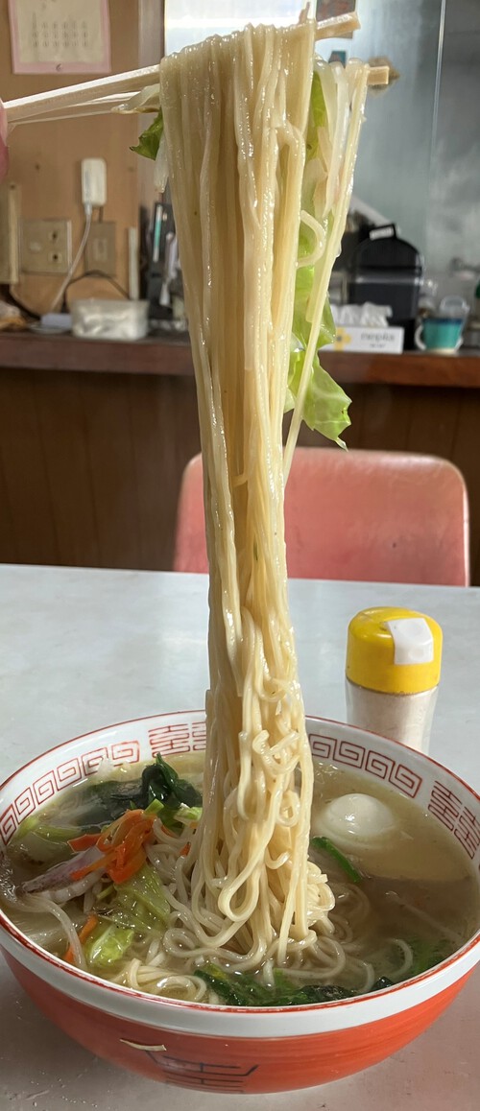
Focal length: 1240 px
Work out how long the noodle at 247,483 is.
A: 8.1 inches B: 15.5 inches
B
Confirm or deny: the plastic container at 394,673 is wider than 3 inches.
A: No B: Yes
A
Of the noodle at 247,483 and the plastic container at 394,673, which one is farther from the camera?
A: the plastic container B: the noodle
A
